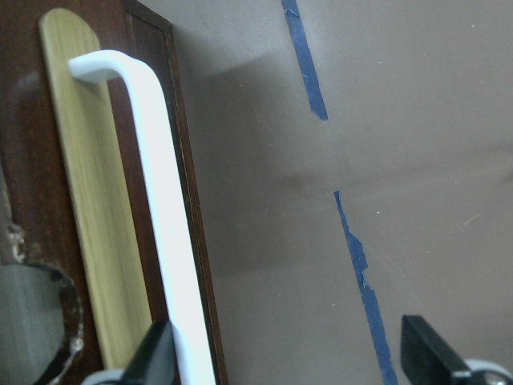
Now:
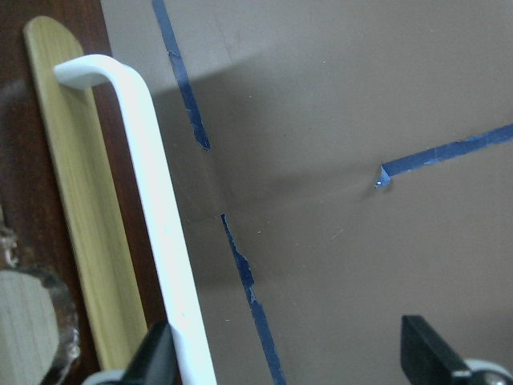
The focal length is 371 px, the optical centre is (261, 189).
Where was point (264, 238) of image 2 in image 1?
[383, 219]
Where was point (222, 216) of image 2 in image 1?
[336, 193]
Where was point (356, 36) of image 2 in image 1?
out of view
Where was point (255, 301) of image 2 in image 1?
[367, 286]
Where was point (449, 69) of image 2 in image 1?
out of view
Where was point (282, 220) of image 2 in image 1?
[407, 200]
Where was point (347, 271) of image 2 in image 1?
[480, 260]
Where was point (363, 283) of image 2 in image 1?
[498, 274]
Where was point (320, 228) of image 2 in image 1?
[451, 212]
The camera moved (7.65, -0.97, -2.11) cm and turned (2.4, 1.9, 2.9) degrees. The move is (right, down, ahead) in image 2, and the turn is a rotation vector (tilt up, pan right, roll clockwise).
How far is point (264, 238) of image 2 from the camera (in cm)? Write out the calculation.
Match in image 1: (383, 219)
Lens distortion: small
Without the rotation = (383, 219) rotated by (-2.4, -1.9, -2.9) degrees = (372, 228)
Disparity in x = 372 − 264 = 108 px
Pixels from centre = 372 − 261 = 111 px
Depth = (focal length × move right − pixels from centre × move ahead) / disparity = (371 × 7.65 − 111 × (-2.11)) / 108 = (2838.15 − (-234.21)) / 108 = 3072.36 / 108 = 28.4 cm
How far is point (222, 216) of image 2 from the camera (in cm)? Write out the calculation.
Match in image 1: (336, 193)
Lens distortion: small
Without the rotation = (336, 193) rotated by (-2.4, -1.9, -2.9) degrees = (324, 205)
Disparity in x = 324 − 222 = 102 px
Pixels from centre = 324 − 261 = 63 px
Depth = (focal length × move right − pixels from centre × move ahead) / disparity = (371 × 7.65 − 63 × (-2.11)) / 102 = (2838.15 − (-132.93)) / 102 = 2971.08 / 102 = 29.1 cm
